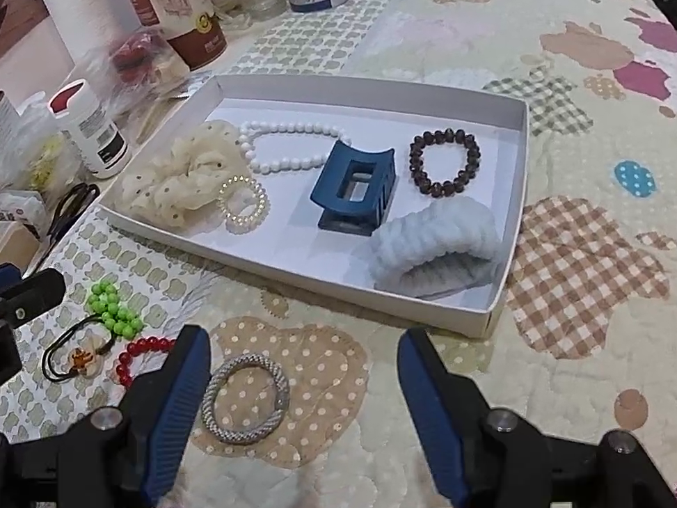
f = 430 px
Operator: If the robot turned its wrist camera as little as possible so that the pale blue scrunchie just slipped out of view, would it turn left or right?
Robot: Left.
Operator: If the pale blue scrunchie is the target, which direction of camera turn would worsen the aim, left or right?
Robot: Left.
